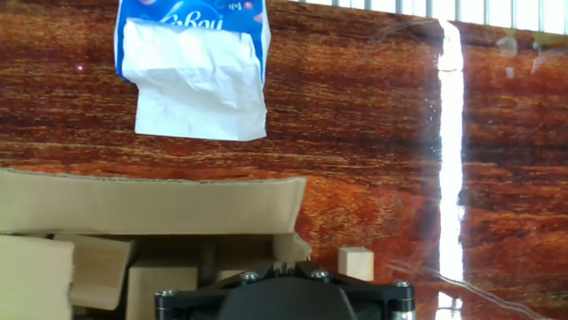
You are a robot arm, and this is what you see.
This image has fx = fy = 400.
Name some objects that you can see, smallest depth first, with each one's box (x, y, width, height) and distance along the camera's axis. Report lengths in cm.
- wooden block: [0, 236, 74, 84], 26.2 cm
- cardboard box: [0, 169, 311, 151], 26.2 cm
- wooden block: [54, 234, 79, 76], 34.6 cm
- wooden block: [126, 259, 72, 61], 35.9 cm
- wooden block: [338, 247, 36, 34], 43.2 cm

